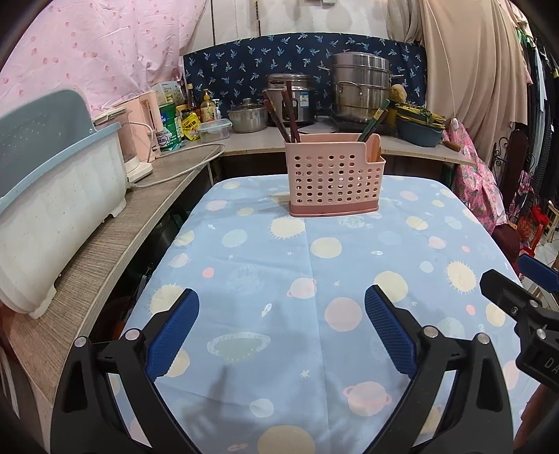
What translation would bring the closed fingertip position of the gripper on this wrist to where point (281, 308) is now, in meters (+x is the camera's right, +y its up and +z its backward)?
(0.002, -0.069, -0.125)

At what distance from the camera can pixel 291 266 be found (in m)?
0.310

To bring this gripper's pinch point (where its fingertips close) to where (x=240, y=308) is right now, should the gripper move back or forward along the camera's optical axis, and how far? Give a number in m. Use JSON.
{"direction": "forward", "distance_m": 0.129}

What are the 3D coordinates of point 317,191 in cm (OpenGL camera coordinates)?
(6.7, 6.3, -38.2)

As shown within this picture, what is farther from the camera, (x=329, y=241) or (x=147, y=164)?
(x=147, y=164)

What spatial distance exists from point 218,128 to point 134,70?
50.5 centimetres

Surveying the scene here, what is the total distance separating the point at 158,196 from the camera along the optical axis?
39.9 cm

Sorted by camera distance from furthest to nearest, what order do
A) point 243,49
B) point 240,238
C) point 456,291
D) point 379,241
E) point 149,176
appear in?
point 243,49 → point 149,176 → point 240,238 → point 379,241 → point 456,291

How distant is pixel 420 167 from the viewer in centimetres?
76.7

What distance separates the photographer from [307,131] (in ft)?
2.800

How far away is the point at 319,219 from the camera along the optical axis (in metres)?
0.397

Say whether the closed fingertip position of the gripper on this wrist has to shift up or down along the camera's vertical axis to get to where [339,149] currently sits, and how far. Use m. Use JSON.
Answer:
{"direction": "up", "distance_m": 0.161}

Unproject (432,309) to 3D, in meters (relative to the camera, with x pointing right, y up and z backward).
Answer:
(0.204, -0.112, -0.219)

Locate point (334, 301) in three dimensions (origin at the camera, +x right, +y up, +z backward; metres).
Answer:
(0.070, -0.096, -0.257)

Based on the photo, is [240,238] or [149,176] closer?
[240,238]

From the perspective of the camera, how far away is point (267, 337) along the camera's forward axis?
0.739ft

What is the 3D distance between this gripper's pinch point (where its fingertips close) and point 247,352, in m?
0.139

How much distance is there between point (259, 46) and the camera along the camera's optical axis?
86.8 cm

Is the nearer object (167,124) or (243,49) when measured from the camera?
(167,124)

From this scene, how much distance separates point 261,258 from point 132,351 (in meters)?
0.275

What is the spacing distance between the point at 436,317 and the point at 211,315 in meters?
0.297

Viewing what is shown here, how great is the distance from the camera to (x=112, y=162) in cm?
29.7

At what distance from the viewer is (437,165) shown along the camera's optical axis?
0.748m

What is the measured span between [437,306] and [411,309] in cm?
4.4

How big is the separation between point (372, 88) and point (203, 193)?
2.577ft

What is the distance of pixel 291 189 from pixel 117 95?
2.585 ft

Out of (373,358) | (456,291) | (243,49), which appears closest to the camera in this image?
(373,358)
